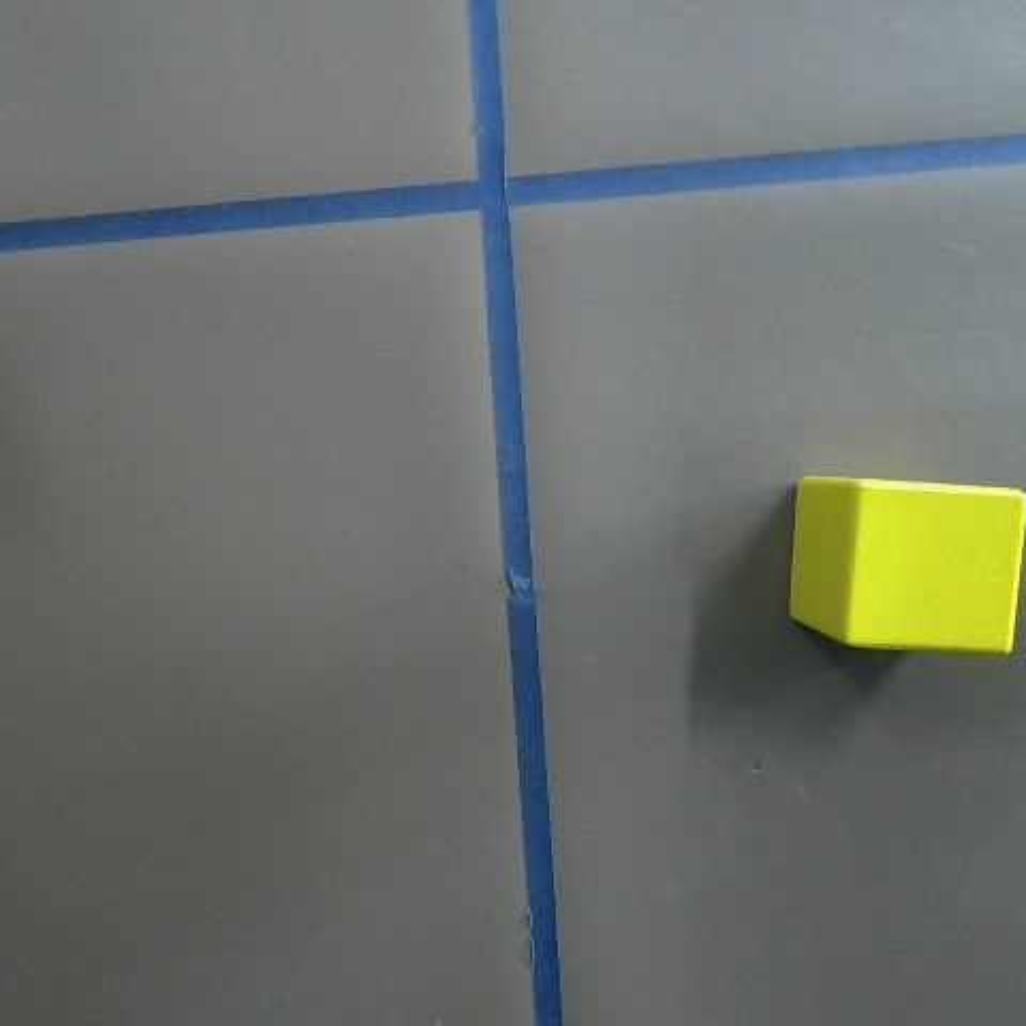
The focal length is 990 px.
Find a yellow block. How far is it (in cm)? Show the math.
Location: (903, 565)
Endpoints: (902, 649), (912, 482)
Size in pixels = sqrt((912 - 902)**2 + (649 - 482)**2) = 167 px
Physical size ~ 4.9 cm
Distance from the camera = focal length * physical size / size in pixels = 990 * 4.9 / 167 = 29.0 cm
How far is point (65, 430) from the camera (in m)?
0.35
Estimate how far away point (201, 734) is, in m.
0.35
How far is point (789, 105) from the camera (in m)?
0.33
